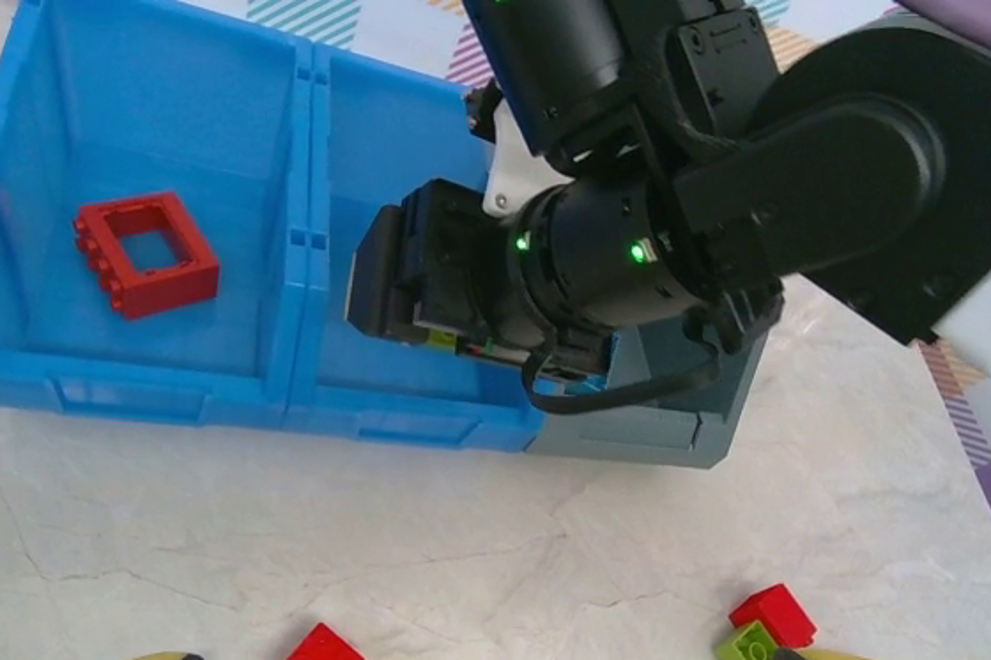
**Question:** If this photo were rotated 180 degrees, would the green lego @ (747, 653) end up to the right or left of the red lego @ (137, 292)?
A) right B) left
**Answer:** B)

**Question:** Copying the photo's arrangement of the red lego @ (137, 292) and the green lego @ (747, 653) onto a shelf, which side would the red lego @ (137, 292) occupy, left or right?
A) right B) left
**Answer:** B)

